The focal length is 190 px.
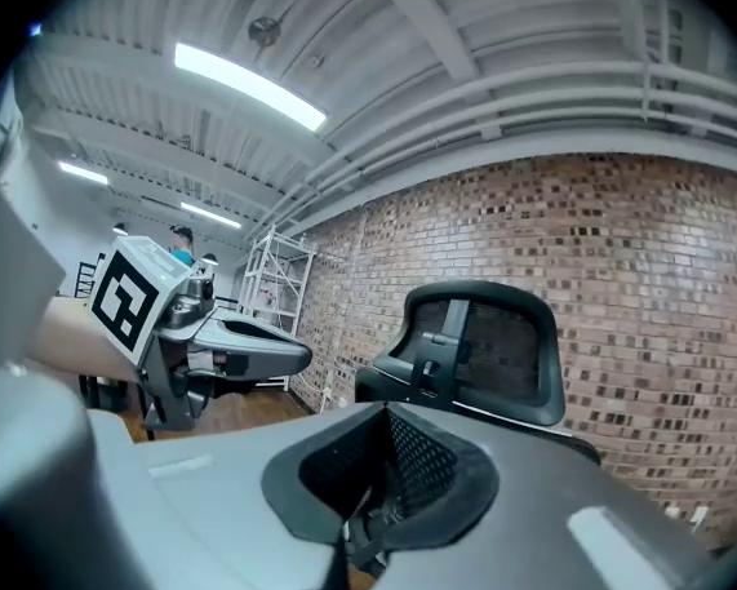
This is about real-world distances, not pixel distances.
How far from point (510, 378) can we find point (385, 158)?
6.510 ft

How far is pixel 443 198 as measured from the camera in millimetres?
1350

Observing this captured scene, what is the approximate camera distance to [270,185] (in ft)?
10.099

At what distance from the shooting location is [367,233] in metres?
1.906

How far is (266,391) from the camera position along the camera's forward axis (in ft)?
7.201

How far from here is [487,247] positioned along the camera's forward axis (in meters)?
1.039

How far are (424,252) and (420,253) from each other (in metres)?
0.033

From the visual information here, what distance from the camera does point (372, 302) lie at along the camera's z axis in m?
1.622

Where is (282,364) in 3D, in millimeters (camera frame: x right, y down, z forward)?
(-74, 58, 153)

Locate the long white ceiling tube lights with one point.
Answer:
(251, 89)

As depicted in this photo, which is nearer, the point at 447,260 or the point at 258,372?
the point at 258,372

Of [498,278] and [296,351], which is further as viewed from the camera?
[498,278]

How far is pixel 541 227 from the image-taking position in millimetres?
823

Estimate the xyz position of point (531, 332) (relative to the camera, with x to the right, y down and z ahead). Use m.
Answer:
(0.235, 0.053, 0.224)

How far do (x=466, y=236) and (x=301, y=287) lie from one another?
6.989ft

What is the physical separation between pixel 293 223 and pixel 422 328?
403.1 centimetres

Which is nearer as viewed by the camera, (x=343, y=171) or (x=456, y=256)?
(x=456, y=256)

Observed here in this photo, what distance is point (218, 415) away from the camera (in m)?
1.411
